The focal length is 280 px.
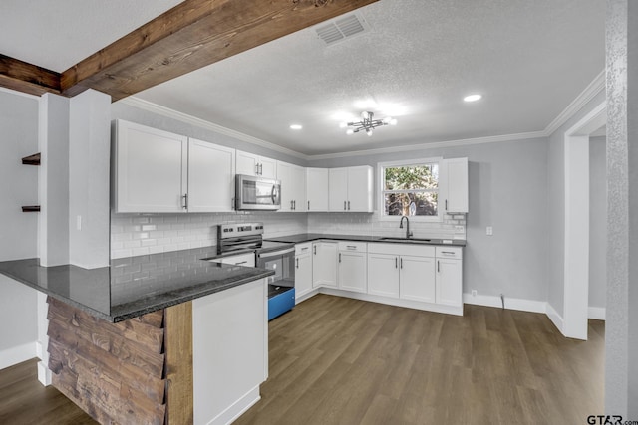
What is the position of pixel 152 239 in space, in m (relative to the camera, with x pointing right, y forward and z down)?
(-1.77, 2.99, 0.28)

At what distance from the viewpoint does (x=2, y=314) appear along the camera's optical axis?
8.05 ft

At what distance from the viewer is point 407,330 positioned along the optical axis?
130 inches

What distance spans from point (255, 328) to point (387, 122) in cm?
235

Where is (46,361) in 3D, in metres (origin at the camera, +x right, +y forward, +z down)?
(-2.14, 2.21, 1.17)

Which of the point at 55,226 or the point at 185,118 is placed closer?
the point at 55,226

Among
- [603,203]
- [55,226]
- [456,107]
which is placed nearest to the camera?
[55,226]

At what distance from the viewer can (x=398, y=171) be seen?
4.86 metres

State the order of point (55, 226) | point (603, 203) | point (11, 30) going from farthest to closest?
point (603, 203) → point (55, 226) → point (11, 30)

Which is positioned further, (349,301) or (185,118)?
(349,301)

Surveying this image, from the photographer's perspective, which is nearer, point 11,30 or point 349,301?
point 11,30

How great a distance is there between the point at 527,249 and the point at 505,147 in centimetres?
147

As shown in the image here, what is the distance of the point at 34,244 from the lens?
2.57 meters

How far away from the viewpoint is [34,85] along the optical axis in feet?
6.97

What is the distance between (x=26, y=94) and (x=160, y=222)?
153 centimetres

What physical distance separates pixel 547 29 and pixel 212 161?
305 cm

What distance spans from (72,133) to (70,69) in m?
0.50

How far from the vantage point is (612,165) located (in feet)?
2.83

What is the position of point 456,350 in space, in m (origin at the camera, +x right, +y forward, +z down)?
(1.37, 2.81, 1.38)

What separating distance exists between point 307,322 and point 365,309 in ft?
3.17

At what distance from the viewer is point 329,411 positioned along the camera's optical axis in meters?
1.95

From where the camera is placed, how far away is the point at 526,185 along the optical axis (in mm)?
3965

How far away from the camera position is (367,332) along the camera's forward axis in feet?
10.6
